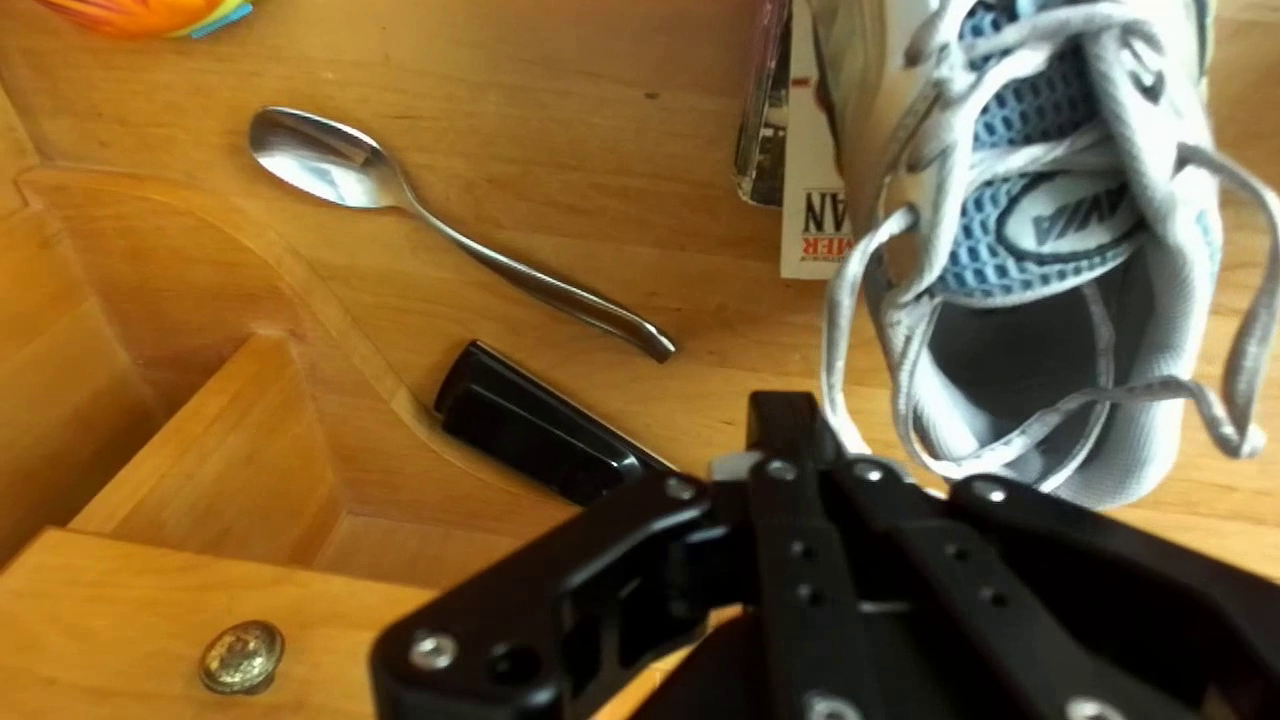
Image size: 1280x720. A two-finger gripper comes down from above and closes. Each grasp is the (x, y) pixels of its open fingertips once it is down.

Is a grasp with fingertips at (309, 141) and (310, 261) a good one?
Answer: No

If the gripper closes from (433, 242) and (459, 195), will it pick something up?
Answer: Yes

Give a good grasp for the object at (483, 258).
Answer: [[367, 226], [376, 96]]

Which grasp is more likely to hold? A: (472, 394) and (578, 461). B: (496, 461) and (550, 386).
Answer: B

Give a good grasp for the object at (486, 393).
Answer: [[545, 497], [596, 399]]

